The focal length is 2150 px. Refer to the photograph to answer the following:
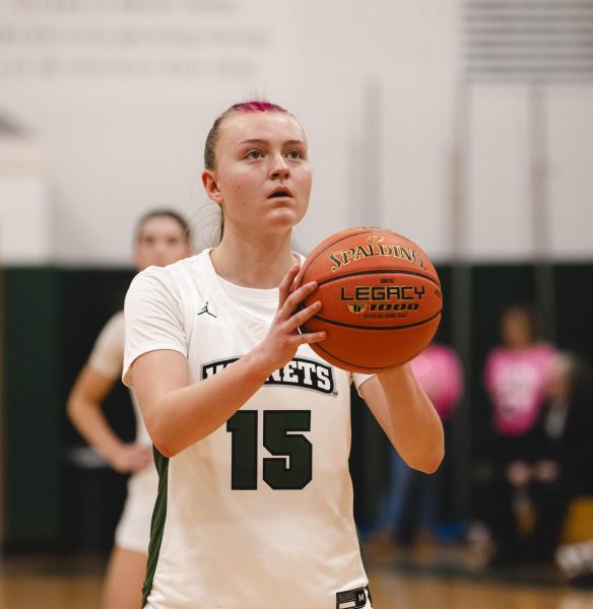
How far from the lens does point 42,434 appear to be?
58.7 feet

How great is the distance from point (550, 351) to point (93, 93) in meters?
5.02

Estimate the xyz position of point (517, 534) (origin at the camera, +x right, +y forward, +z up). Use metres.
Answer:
(1.68, 16.41, -1.75)

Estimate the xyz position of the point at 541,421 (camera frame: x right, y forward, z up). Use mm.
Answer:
(1888, 16561, -903)

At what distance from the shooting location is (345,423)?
5086 mm

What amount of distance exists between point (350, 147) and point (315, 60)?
874mm

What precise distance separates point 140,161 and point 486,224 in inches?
129

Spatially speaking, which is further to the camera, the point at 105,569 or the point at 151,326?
the point at 105,569

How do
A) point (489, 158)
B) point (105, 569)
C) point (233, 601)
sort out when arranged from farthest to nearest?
point (489, 158) → point (105, 569) → point (233, 601)

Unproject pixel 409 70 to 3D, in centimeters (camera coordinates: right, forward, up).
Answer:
(105, 2004, 218)

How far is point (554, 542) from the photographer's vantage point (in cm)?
1619

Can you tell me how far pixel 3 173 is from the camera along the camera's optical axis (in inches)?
702

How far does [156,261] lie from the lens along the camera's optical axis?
905 cm

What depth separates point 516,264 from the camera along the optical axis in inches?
785

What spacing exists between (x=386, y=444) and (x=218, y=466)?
14.5 metres

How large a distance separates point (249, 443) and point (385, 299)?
1.99 feet

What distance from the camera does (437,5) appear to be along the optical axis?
20.0 metres

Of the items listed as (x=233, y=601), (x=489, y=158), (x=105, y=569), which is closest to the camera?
(x=233, y=601)

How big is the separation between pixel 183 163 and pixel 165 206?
16.8 inches

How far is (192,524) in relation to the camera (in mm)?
4839

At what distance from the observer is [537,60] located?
19975 millimetres

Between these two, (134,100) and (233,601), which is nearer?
(233,601)
